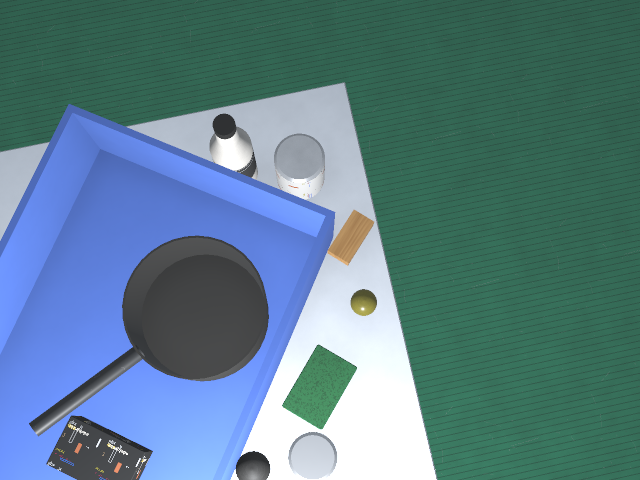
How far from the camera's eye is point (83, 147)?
1355 mm

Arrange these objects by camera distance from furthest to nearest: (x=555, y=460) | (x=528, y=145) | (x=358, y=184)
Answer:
(x=528, y=145) > (x=555, y=460) > (x=358, y=184)

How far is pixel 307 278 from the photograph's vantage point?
122.5 centimetres

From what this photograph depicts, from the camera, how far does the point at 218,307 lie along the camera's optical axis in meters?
1.37

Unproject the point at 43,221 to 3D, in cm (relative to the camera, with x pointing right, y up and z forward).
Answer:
(-40.0, 2.7, 131.8)

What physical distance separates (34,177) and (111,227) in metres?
0.18

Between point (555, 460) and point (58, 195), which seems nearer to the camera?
point (58, 195)

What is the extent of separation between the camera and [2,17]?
7.660ft

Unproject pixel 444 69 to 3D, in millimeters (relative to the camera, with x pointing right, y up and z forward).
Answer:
(315, 432, 2310)

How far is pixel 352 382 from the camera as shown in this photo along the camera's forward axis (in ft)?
4.45

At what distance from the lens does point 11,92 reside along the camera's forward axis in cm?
229.4

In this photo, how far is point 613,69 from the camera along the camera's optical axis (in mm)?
2312

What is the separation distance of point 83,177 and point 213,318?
0.30 meters

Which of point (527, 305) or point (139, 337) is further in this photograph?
point (527, 305)

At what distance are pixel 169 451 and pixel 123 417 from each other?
0.09 m

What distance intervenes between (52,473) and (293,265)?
46.5 centimetres

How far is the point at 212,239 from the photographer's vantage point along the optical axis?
1280mm
